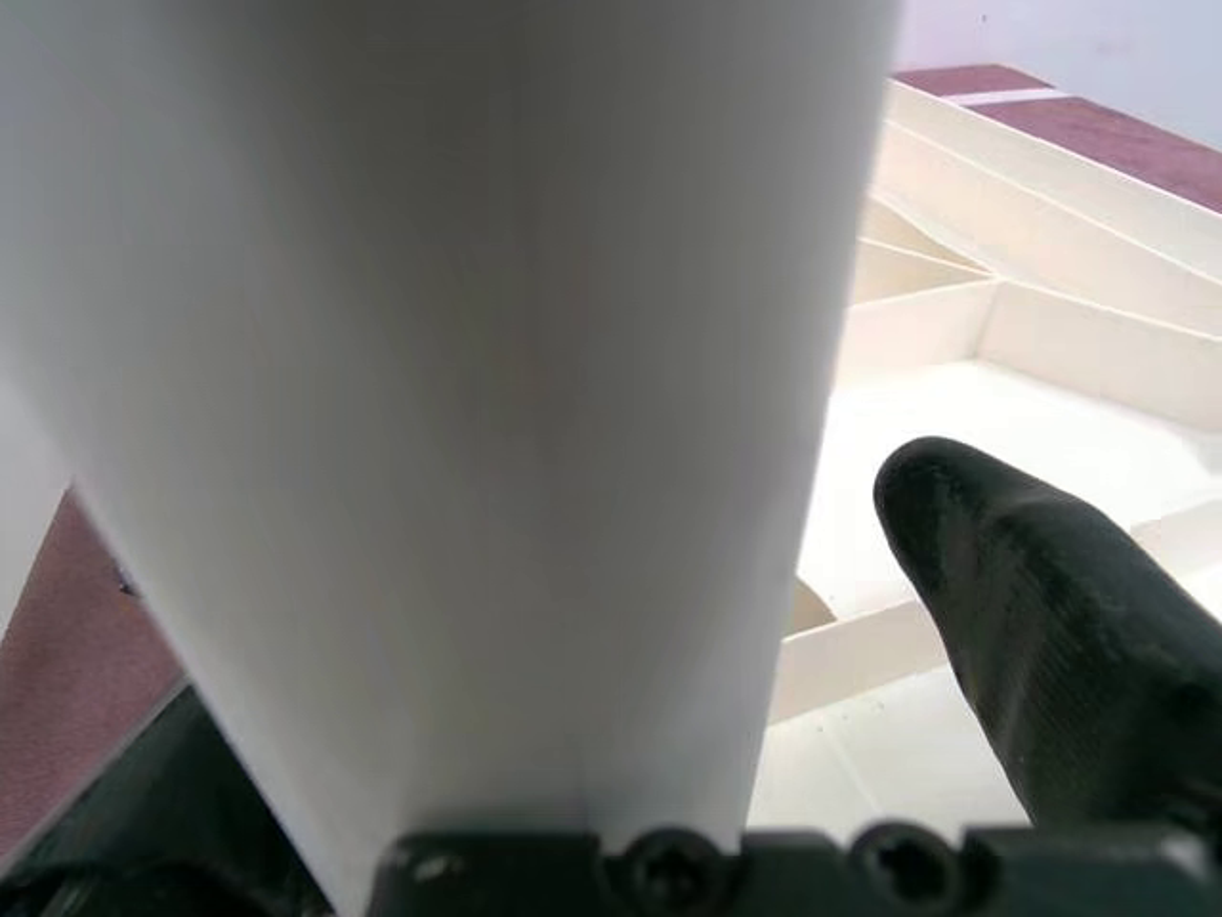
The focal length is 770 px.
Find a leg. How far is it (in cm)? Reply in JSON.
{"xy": [461, 383], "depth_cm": 4.5}
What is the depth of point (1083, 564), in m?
0.068
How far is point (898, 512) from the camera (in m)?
0.095
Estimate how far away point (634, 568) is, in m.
0.054
